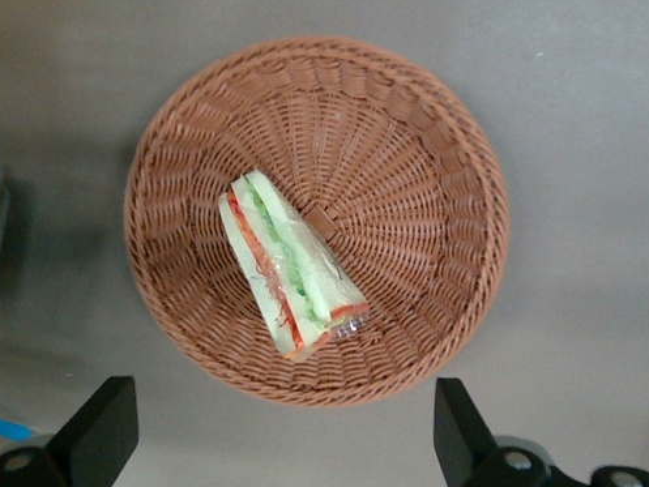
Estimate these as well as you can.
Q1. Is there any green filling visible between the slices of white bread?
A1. Yes, there is.

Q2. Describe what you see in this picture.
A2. A wrapped sandwich with red and green fillings lies in a round reddish-brown wicker basket on a grey surface, with two black gripper fingers at the bottom edge.

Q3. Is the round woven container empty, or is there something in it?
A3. It has one item in it, a sandwich.

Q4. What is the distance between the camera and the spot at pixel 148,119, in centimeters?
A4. Somewhere near 42.3 centimeters.

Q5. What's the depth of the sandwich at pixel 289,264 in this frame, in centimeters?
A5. It's roughly 35.4 centimeters from the lens.

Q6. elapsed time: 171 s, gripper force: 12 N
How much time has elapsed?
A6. The elapsed time is 171 s.

